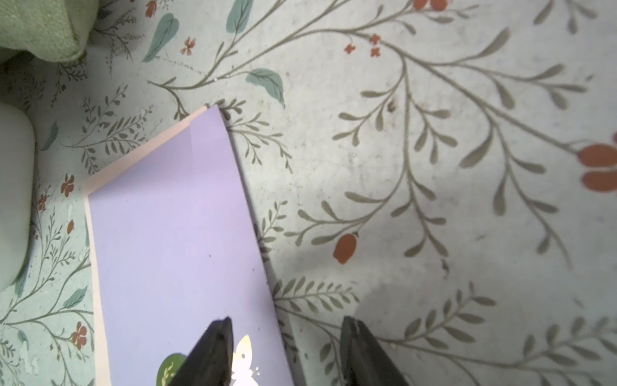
<question>The surface at (472, 253) vs the surface at (180, 258): is the first one farther from the camera? True or false?</question>
<answer>false</answer>
<question>How far back from the lens is the surface at (151, 88)? A rough figure will do. Write numbers in words.</question>
<answer>sixteen centimetres</answer>
<question>Say how much deeper the surface at (103, 43) sits than the surface at (220, 380). A rough figure will do. Write numbers in words.</question>
<answer>ten centimetres</answer>
<question>Is the gap between the camera and the surface at (323, 198) smaller than 20 centimetres? True or false?</question>
<answer>true</answer>
<question>For this image, determine the depth of the surface at (589, 75). A rough figure will do. Write numbers in words.</question>
<answer>nine centimetres</answer>
<question>dist the surface at (472, 253) to the surface at (151, 88)? A rough figure will do. Write numbers in words.</question>
<answer>eighteen centimetres</answer>
